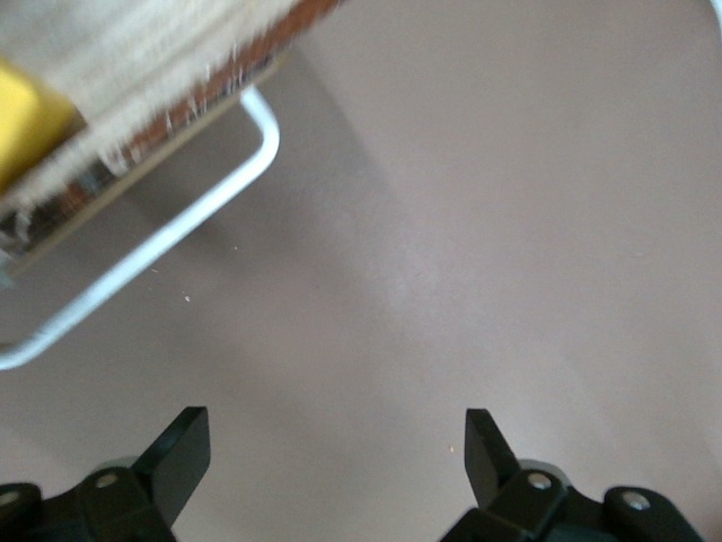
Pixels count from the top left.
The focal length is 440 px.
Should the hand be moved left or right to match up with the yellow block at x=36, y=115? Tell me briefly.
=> The yellow block at x=36, y=115 is positioned to the gripper's left.
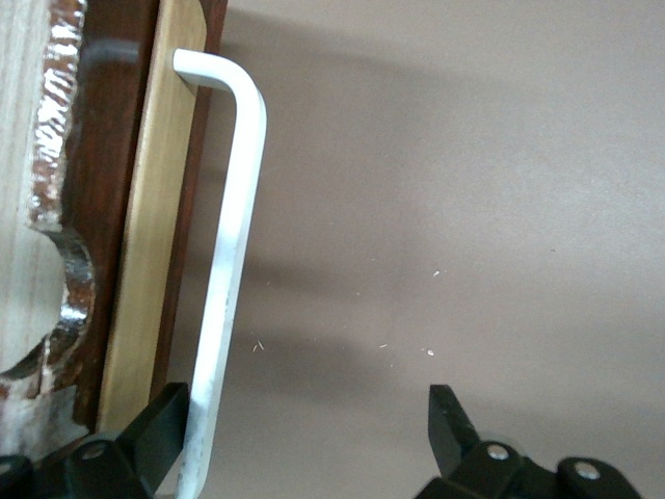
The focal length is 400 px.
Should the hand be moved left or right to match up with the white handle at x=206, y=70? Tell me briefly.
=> The white handle at x=206, y=70 is positioned to the gripper's left.
